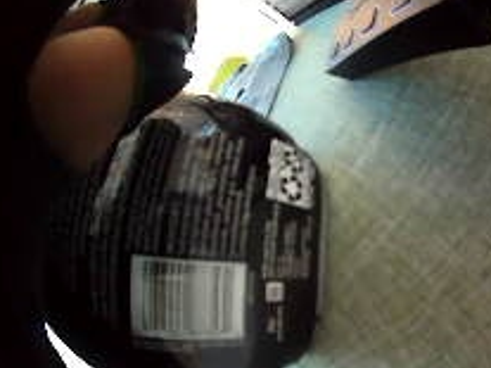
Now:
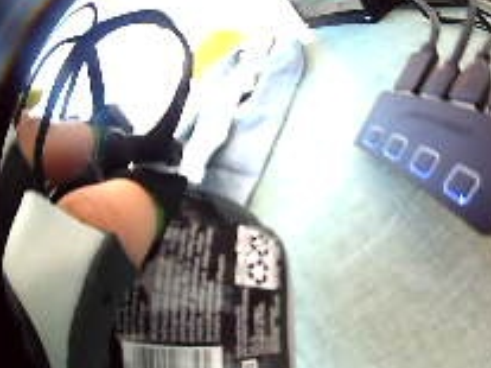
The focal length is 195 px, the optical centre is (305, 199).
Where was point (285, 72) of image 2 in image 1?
[274, 58]
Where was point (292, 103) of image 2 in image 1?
[282, 81]
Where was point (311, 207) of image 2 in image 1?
hidden
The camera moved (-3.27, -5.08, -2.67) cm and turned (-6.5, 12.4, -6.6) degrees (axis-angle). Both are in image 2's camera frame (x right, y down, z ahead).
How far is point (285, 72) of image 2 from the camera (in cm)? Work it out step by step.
Match in image 1: (274, 58)
Lens distortion: too large to triangulate
Estimated depth ≈ 19.3 cm
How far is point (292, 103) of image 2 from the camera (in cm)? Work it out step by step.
Match in image 1: (282, 81)
Lens distortion: too large to triangulate
Estimated depth ≈ 18.9 cm
